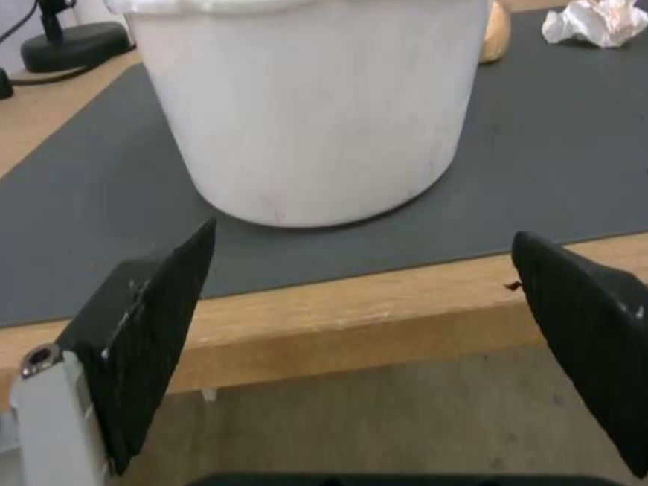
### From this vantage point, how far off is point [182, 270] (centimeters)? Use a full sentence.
Point [182, 270] lies at roughly 10.2 cm from the camera.

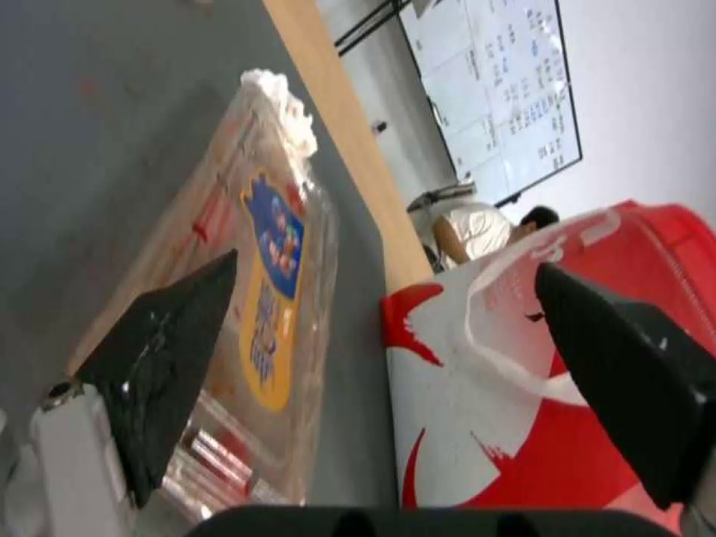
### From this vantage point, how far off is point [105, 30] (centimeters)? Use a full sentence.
Point [105, 30] lies at roughly 18.4 cm from the camera.

